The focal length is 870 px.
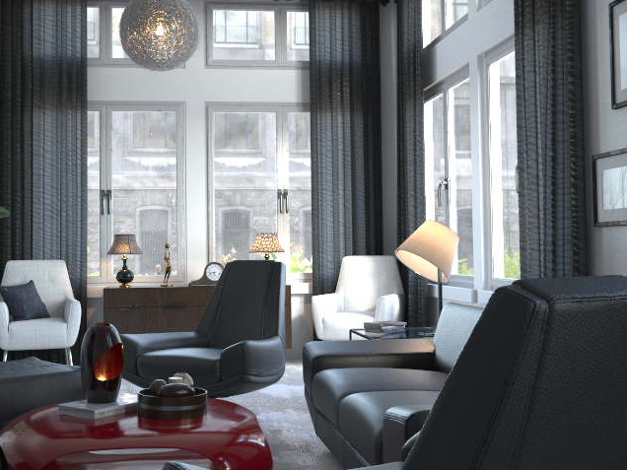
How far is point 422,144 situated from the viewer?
6.40 metres

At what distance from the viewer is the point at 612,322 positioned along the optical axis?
1.38 meters

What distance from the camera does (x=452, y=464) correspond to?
4.39ft

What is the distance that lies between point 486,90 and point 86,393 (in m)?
3.37

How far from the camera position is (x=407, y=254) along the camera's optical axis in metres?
4.80

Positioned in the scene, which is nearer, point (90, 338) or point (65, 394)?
point (90, 338)

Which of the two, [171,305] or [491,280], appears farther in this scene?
[171,305]

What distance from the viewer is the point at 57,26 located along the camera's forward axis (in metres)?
6.73

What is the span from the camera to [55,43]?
6.69m

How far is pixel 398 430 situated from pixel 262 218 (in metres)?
4.78

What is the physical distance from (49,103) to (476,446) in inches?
236

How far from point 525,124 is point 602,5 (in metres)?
0.77

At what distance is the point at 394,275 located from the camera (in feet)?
22.3

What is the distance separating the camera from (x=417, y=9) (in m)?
6.44

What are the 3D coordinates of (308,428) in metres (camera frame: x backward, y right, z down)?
(-4.28, -0.03, 0.94)

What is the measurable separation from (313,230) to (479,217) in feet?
5.97

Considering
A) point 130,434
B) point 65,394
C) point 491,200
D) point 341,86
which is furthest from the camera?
point 341,86

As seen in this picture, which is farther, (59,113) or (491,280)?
(59,113)

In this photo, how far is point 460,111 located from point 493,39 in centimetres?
85

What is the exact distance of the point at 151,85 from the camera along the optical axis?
696 cm

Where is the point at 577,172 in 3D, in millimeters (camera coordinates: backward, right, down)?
(-4071, 1213, -287)

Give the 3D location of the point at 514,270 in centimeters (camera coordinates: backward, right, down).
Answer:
(-515, 117, 21)

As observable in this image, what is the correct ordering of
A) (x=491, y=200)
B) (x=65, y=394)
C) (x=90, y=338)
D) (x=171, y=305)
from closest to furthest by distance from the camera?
1. (x=90, y=338)
2. (x=65, y=394)
3. (x=491, y=200)
4. (x=171, y=305)
